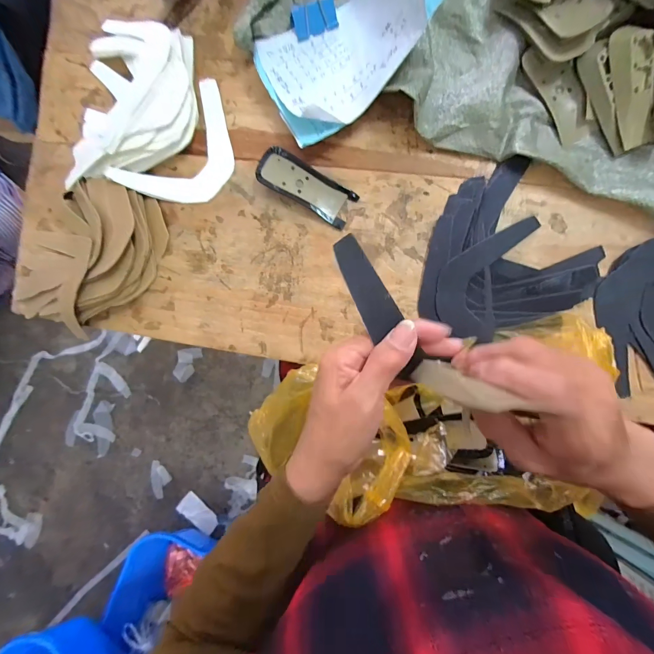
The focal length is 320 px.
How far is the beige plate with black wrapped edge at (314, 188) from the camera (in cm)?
36.9
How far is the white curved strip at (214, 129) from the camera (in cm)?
38.4
